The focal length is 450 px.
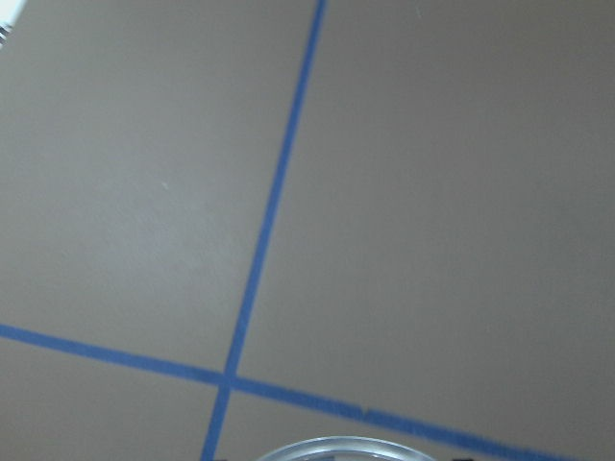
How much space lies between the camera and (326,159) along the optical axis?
1.270 ft

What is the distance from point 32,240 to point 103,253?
80 mm

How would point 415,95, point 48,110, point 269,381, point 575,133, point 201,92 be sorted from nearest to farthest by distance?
1. point 269,381
2. point 575,133
3. point 415,95
4. point 201,92
5. point 48,110

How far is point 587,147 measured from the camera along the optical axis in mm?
344

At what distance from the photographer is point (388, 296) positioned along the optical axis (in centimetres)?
33.1

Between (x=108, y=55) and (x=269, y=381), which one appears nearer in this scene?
(x=269, y=381)

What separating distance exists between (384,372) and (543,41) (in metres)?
0.315

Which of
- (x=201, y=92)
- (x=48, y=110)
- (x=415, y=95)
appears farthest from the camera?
(x=48, y=110)

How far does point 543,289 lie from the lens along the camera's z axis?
1.022 feet

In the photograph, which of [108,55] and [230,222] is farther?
[108,55]

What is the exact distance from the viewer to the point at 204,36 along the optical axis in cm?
47.5

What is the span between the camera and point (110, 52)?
49.7 cm

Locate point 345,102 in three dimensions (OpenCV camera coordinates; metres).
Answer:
(0.035, -0.119, 0.407)

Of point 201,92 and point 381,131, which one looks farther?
point 201,92

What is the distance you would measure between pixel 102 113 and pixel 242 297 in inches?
10.28

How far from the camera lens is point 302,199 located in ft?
1.237

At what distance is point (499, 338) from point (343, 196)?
0.158m

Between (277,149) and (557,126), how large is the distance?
232mm

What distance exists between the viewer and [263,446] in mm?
309

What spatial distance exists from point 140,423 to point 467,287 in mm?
261

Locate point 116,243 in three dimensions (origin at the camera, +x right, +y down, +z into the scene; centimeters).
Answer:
(-17.0, 1.0, 39.7)

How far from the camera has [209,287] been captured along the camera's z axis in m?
0.363

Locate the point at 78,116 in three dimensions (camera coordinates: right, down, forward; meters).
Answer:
(-0.241, -0.122, 0.468)
